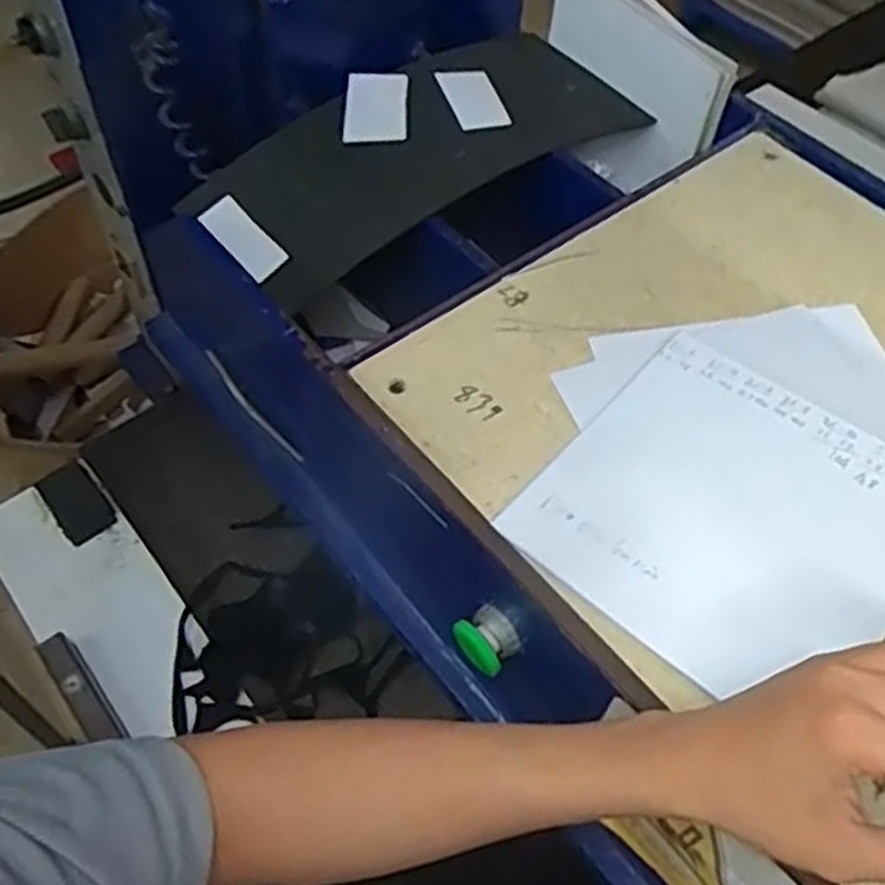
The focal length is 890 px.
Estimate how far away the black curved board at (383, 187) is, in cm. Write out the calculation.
Edges: (224, 249), (577, 62)
Real size ≈ 33.9 cm
Size in pixels = √((577 − 224)² + (249 − 62)²) = 399 px
Depth = focal length × real size ÷ size in pixels = 890 × 33.9 ÷ 399 = 75.6 cm
